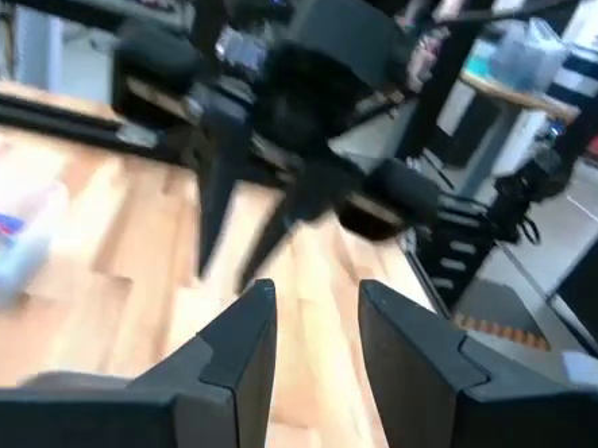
the point at x=532, y=127 depth value:
3152 millimetres
measured depth of the point at x=178, y=173:
652 millimetres
distance from camera to the point at x=222, y=155:
213 millimetres
more remote of the point at x=487, y=277 and the point at x=138, y=246:
the point at x=487, y=277
measured depth of the point at x=559, y=312:
2495 millimetres
the point at x=559, y=312–the point at x=192, y=243 distance:
2574 millimetres
